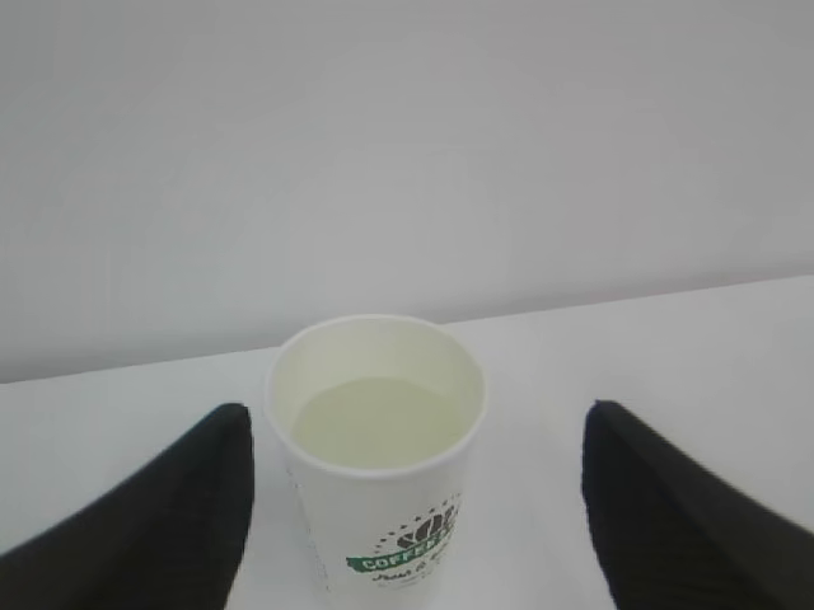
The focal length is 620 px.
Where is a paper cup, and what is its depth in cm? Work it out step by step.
Location: (379, 524)
Endpoints: (286, 462), (464, 462)
Apparent size = 464 − 286 = 178 px
True size ≈ 6.1 cm
Distance from the camera = focal length × true size / apparent size = 620 × 6.1 / 178 = 21.2 cm
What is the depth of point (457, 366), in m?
0.255
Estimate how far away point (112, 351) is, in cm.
44.2
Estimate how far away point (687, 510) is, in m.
0.078
